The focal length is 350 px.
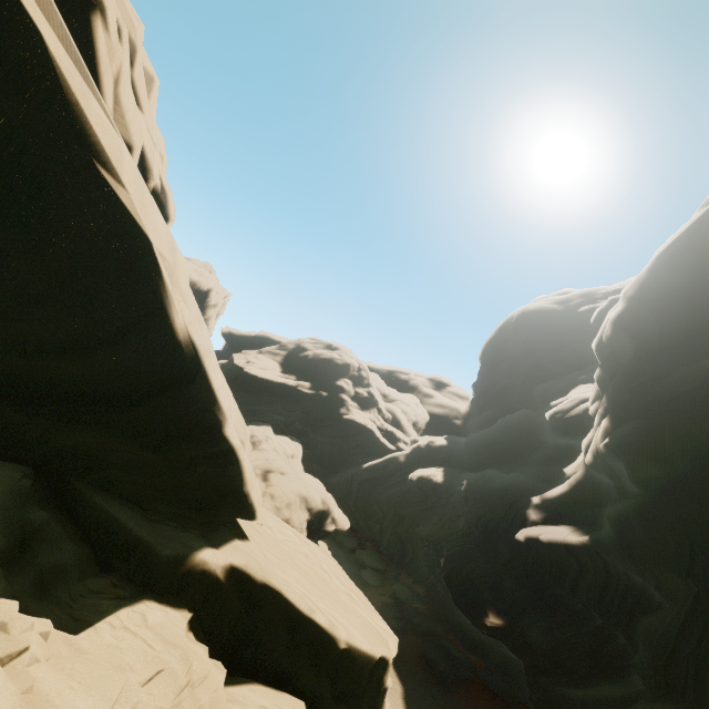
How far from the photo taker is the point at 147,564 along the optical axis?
6434mm

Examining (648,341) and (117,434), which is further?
(648,341)

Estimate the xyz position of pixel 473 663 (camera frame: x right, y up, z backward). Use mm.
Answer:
(9175, -23770, -27312)

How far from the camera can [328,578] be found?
11.0 meters

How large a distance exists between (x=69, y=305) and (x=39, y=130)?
213 cm

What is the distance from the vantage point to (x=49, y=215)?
4508 mm

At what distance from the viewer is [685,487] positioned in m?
16.2

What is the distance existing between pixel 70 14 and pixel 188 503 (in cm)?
996

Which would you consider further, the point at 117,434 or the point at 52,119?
the point at 117,434

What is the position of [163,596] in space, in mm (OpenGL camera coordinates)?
(-3413, -4324, -6332)

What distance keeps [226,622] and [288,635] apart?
1500mm

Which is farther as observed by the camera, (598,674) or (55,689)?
(598,674)

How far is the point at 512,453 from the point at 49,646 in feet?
151

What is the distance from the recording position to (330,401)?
181 feet

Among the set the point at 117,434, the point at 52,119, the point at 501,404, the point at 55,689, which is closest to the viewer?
the point at 55,689

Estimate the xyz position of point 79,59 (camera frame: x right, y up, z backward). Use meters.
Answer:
(-3.62, 3.89, -4.67)

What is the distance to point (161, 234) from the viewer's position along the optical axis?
17.7 feet

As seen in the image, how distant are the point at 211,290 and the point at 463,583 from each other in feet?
241

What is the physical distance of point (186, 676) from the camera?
506cm

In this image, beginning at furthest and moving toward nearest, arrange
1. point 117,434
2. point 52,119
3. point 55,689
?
1. point 117,434
2. point 52,119
3. point 55,689

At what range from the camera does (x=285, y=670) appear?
24.2ft

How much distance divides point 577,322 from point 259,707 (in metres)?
69.4

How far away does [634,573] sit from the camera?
18297mm
